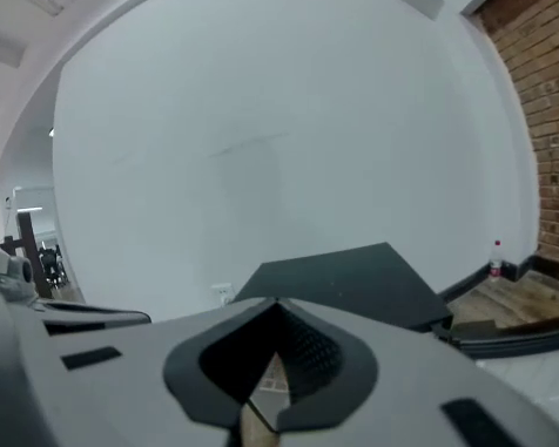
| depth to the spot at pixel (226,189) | 58.9 centimetres |
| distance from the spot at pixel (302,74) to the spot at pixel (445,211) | 76.9 centimetres |
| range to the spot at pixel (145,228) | 63.4 centimetres |
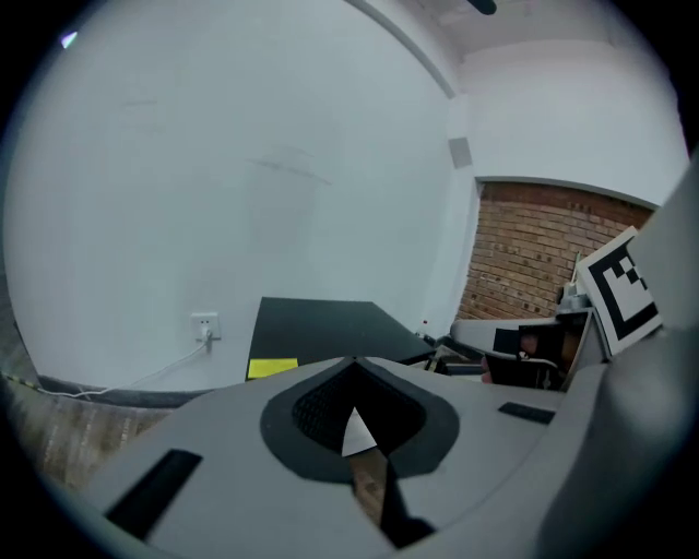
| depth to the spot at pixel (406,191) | 76.1 centimetres |
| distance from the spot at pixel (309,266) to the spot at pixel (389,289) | 46.6 centimetres |
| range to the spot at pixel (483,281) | 107.3 centimetres |
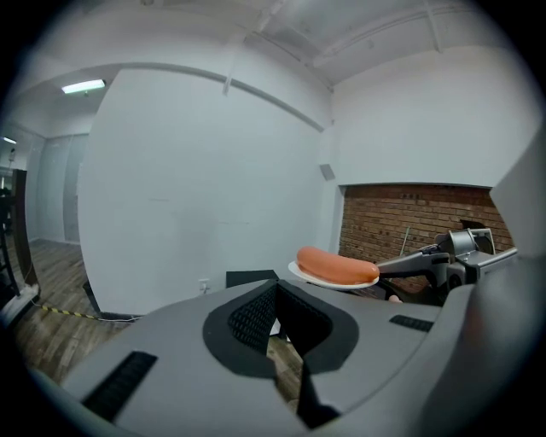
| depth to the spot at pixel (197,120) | 75.5 centimetres |
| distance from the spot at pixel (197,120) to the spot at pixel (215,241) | 95.1 centimetres |
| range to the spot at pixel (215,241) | 94.4 centimetres |
